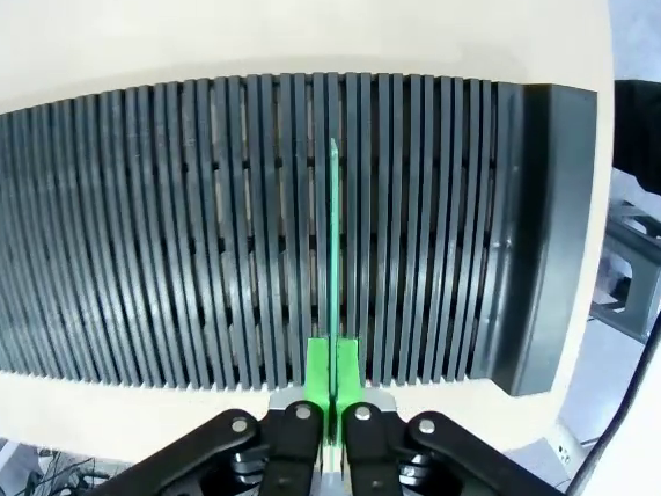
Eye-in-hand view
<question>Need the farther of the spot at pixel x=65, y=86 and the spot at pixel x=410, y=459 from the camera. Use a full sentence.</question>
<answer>Checking the spot at pixel x=65, y=86 against the spot at pixel x=410, y=459, the farther from the camera turns out to be the spot at pixel x=65, y=86.</answer>
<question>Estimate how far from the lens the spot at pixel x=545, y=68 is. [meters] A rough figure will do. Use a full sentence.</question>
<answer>The depth of the spot at pixel x=545, y=68 is 0.21 meters.</answer>
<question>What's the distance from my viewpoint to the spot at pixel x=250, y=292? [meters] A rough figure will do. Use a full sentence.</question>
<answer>From the lens, the spot at pixel x=250, y=292 is about 0.22 meters away.</answer>
